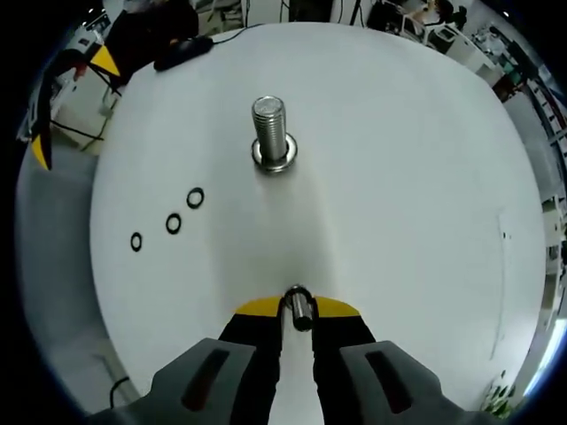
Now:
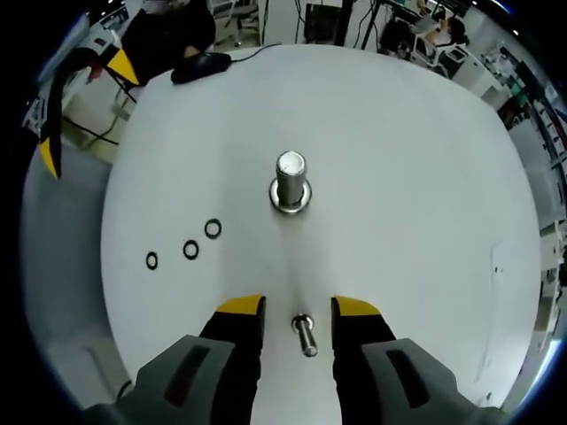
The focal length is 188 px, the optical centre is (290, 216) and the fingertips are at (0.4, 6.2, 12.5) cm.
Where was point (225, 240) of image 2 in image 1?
[209, 209]
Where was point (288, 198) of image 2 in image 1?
[271, 153]
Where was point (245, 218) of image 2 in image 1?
[229, 182]
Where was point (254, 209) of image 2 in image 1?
[238, 172]
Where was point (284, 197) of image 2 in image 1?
[267, 153]
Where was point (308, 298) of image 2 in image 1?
[301, 267]
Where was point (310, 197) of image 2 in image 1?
[296, 153]
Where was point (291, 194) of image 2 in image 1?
[273, 147]
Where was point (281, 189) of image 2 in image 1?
[262, 143]
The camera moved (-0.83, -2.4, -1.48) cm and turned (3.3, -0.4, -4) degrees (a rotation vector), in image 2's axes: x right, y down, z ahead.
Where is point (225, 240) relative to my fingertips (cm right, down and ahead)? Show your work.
Match in image 1: (209, 209)
Lens distortion: too large to triangulate
Estimated depth: about 16.0 cm
Right of the camera: about -5.8 cm
Down from the camera: about 2.1 cm
Offset = (right, down, depth) - fingertips = (-5.8, 2.1, 16.0) - (0.4, 6.2, 12.5) = (-6.2, -4.1, 3.5) cm
Between the fingers? no
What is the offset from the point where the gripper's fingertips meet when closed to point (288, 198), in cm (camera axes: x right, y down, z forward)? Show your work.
Match in image 1: (271, 153)
Lens distortion: too large to triangulate
Estimated depth: about 14.2 cm
Right of the camera = (x - centre x) * depth / focal length = (288 - 290) * 14.2 / 188 = -0.2 cm
Down from the camera = (y - centre y) * depth / focal length = (198 - 216) * 14.2 / 188 = -1.4 cm
Offset = (right, down, depth) - fingertips = (-0.2, -1.4, 14.2) - (0.4, 6.2, 12.5) = (-0.6, -7.6, 1.7) cm
Between the fingers? no
